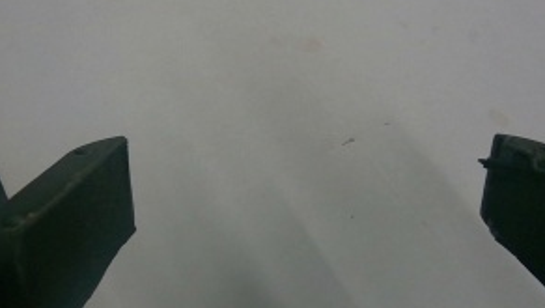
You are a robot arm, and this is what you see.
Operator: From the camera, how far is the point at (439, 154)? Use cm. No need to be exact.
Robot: Roughly 18 cm
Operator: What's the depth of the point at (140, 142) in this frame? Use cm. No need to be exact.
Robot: Roughly 17 cm
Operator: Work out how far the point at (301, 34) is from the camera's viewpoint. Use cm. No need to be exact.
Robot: Roughly 19 cm
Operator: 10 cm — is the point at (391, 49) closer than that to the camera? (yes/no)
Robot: No
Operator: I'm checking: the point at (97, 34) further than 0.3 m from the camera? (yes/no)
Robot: No
